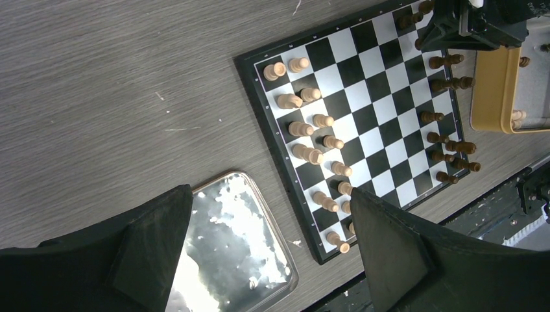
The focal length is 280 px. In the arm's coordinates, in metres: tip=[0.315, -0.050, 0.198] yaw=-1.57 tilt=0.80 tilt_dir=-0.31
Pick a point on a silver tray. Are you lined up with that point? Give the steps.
Silver tray: pixel (235, 276)
Where the gripper would land if lowered straight down: (222, 154)
Offset right in the picture ~ 0.013 m
Offset up in the picture ~ -0.154 m
Picture right, in the arm's axes = (cos(yaw), sin(yaw)) = (cos(-1.57), sin(-1.57)) = (0.001, -1.000)
Picture up, in the arm's axes = (-sin(yaw), cos(yaw)) = (1.000, 0.001)
Move = offset right * picture right + offset up * picture up = 0.013 * (0.001, -1.000) + (-0.154) * (1.000, 0.001) = (-0.154, -0.013) m
Target = tip + move = (0.315, -0.050) + (-0.154, -0.013) = (0.161, -0.063) m
Length of the move = sqrt((-0.154)**2 + (-0.013)**2) = 0.155 m
Lined up (within 0.02 m)? 0.155 >= 0.02, so no
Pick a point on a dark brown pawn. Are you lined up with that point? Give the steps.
Dark brown pawn: pixel (443, 178)
Where the gripper would land if lowered straight down: (222, 154)
Offset right in the picture ~ 0.316 m
Offset up in the picture ~ -0.044 m
Picture right, in the arm's axes = (cos(yaw), sin(yaw)) = (cos(-1.57), sin(-1.57)) = (0.001, -1.000)
Picture up, in the arm's axes = (-sin(yaw), cos(yaw)) = (1.000, 0.001)
Move = offset right * picture right + offset up * picture up = 0.316 * (0.001, -1.000) + (-0.044) * (1.000, 0.001) = (-0.044, -0.316) m
Target = tip + move = (0.315, -0.050) + (-0.044, -0.316) = (0.271, -0.366) m
Length of the move = sqrt((-0.044)**2 + (-0.316)**2) = 0.319 m
Lined up (within 0.02 m)? 0.319 >= 0.02, so no
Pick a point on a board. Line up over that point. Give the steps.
Board: pixel (371, 74)
Where the gripper would land if lowered straight down: (222, 154)
Offset right in the picture ~ 0.184 m
Offset up in the picture ~ 0.097 m
Picture right, in the arm's axes = (cos(yaw), sin(yaw)) = (cos(-1.57), sin(-1.57)) = (0.001, -1.000)
Picture up, in the arm's axes = (-sin(yaw), cos(yaw)) = (1.000, 0.001)
Move = offset right * picture right + offset up * picture up = 0.184 * (0.001, -1.000) + 0.097 * (1.000, 0.001) = (0.097, -0.184) m
Target = tip + move = (0.315, -0.050) + (0.097, -0.184) = (0.412, -0.234) m
Length of the move = sqrt(0.097**2 + (-0.184)**2) = 0.208 m
Lined up already (within 0.02 m)? 0.208 >= 0.02, so no
